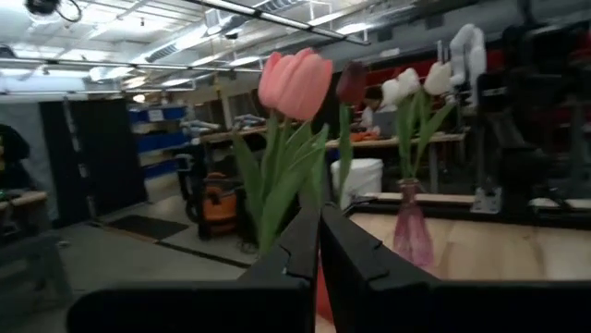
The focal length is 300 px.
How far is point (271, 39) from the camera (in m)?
5.273
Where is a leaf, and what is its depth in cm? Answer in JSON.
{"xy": [280, 198], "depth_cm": 22.1}
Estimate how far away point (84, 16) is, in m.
4.111
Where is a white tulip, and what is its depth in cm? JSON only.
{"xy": [440, 72], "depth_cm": 45.6}
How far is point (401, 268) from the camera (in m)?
0.063
